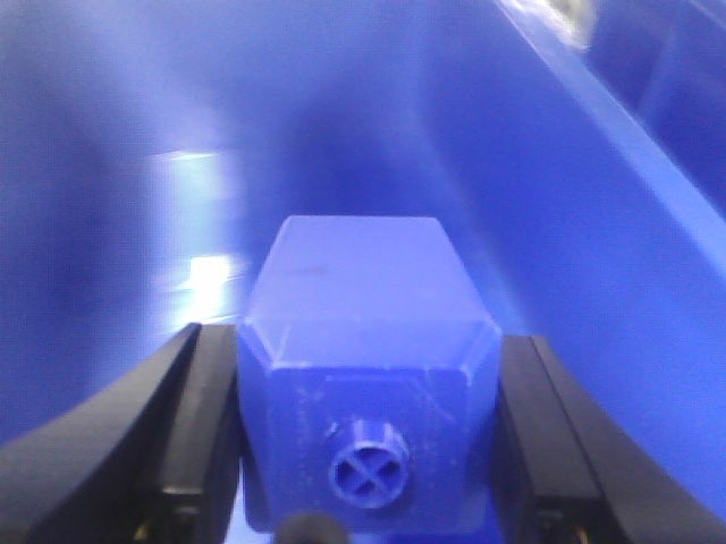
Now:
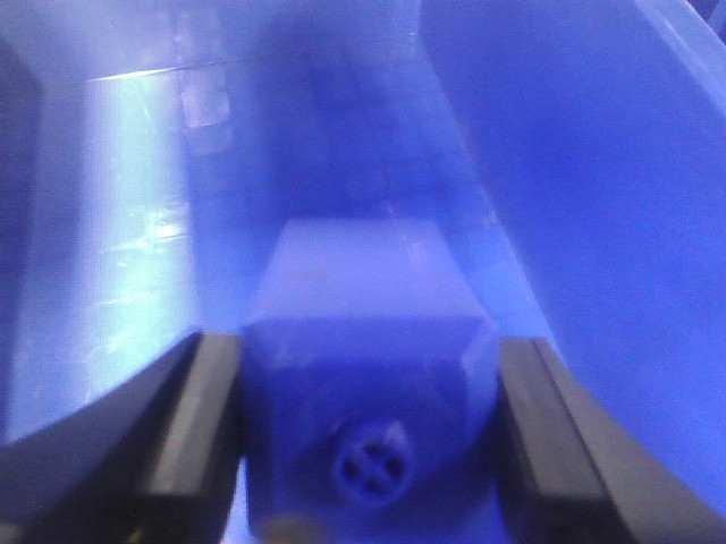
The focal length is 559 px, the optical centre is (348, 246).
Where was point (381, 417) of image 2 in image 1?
moved
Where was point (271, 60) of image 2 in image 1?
[295, 140]
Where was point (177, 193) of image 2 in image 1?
[217, 247]
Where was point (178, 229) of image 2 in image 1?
[219, 275]
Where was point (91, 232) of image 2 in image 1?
[147, 280]
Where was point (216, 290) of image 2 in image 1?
hidden
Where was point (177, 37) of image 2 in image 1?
[217, 124]
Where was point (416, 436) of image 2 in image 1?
moved
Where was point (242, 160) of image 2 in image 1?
[271, 219]
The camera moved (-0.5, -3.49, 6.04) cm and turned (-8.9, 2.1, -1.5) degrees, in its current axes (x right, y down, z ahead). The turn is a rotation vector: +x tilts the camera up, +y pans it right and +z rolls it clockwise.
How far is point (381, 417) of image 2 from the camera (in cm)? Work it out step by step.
In image 1: it moved, so can't triangulate
Estimated depth ≈ 8.3 cm
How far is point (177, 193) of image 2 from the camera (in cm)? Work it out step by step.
In image 1: (217, 247)
Lens distortion: small
Corrected for the turn = (217, 247) rotated by (8.9, -2.1, 1.5) degrees = (195, 155)
Parallax in y = 155 − 193 = -38 px
Pixels from centre = 155 − 246 = -91 px
Depth = (focal length × move down − pixels from centre × move ahead) ÷ parallax = (559 × (-3.49) − (-91) × 6.04) ÷ (-38) = (-1950.91 − (-549.64)) ÷ (-38) = -1401.27 ÷ (-38) = 36.9 cm
